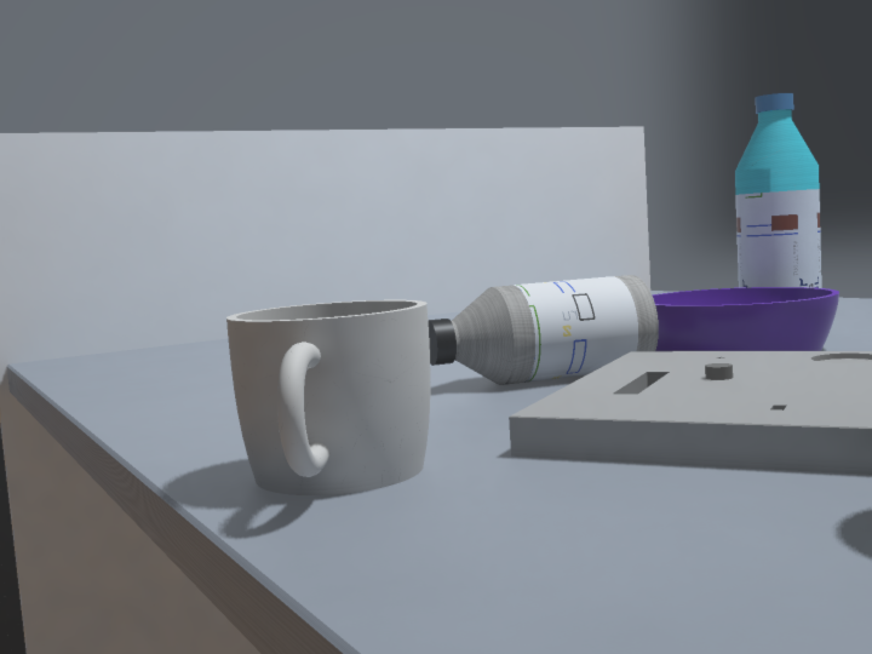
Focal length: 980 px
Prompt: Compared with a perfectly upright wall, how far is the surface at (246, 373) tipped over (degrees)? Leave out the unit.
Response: 2

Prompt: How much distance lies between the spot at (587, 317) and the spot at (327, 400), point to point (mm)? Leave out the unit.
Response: 281

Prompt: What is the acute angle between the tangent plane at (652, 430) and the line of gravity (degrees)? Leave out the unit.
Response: 0

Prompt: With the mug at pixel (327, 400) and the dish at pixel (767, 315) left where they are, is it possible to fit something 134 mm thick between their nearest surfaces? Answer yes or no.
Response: Yes

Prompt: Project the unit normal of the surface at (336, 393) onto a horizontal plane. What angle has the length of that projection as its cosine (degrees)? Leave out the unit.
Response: 2

